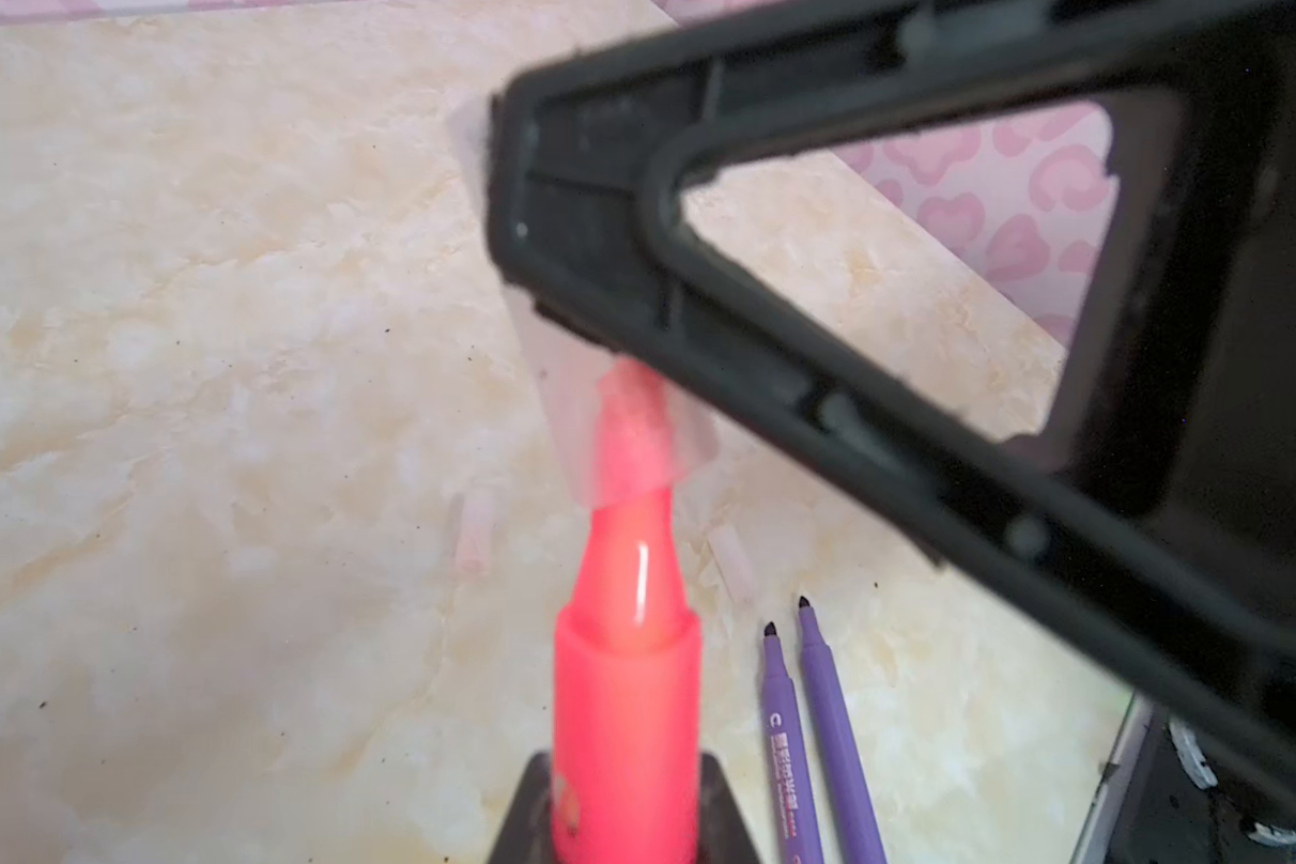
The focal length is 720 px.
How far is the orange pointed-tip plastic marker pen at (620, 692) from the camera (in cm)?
7.0
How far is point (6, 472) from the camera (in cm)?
28.8
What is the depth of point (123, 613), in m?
0.271
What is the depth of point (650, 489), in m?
0.068
